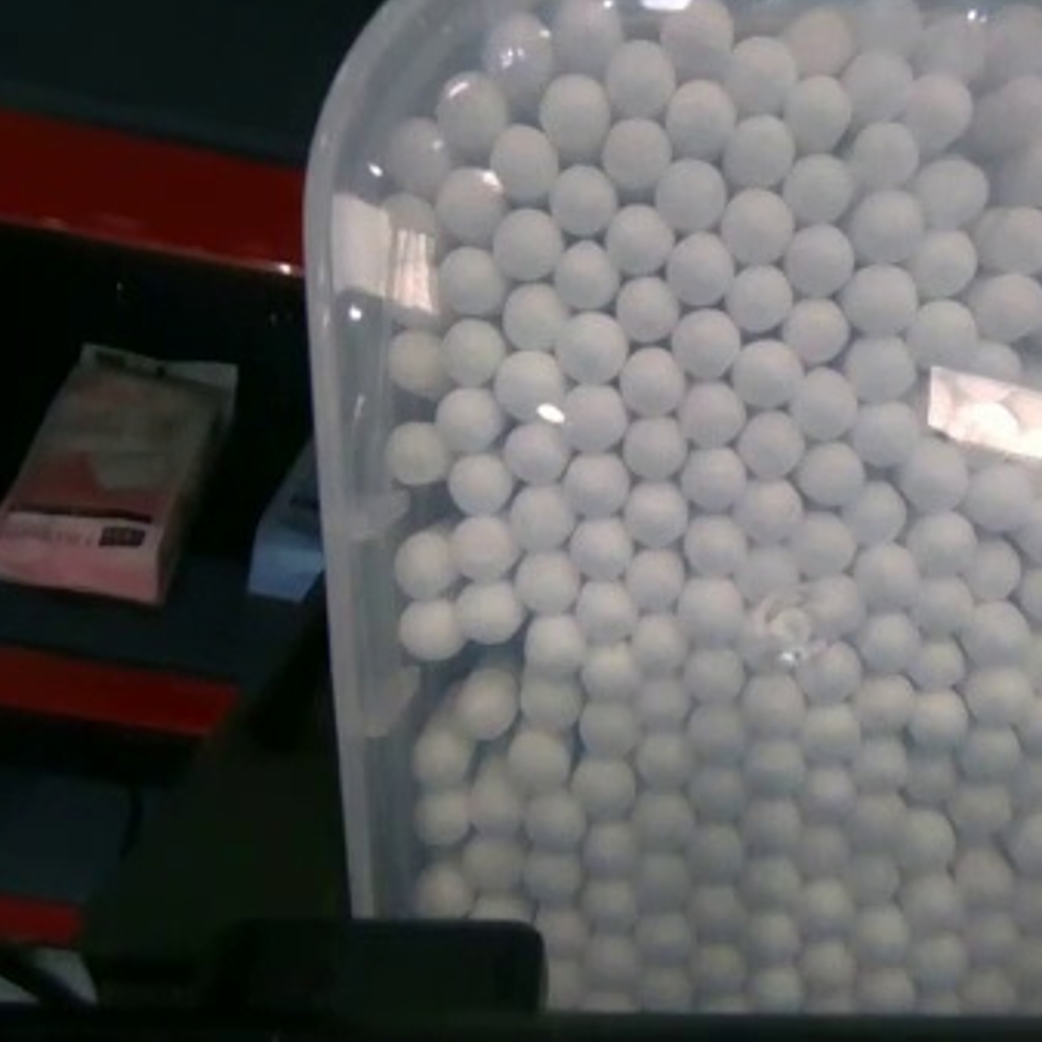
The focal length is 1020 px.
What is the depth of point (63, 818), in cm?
92.1
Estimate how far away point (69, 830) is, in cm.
91.6
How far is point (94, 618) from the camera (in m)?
0.669
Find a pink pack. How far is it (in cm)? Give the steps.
Pixel: (87, 528)
Edge pixels: (35, 442), (197, 503)
Size in pixels = √((197 - 35)² + (503 - 442)²) = 173 px
Physical size ≈ 12.4 cm
Depth = focal length · physical size / size in pixels = 1020 · 12.4 / 173 = 73.1 cm
